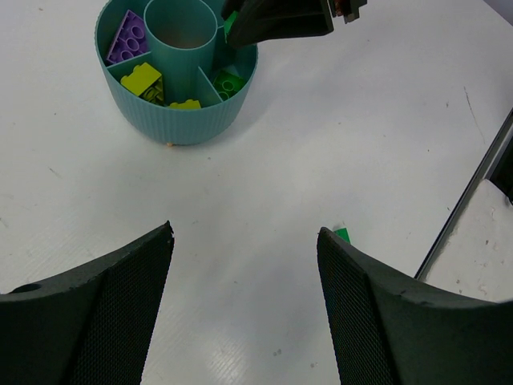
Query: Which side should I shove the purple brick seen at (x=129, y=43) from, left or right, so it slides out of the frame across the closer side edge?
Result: Right.
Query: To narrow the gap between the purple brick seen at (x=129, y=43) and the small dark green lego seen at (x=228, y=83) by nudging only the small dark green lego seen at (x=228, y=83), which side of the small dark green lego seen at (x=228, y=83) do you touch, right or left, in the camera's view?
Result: Right.
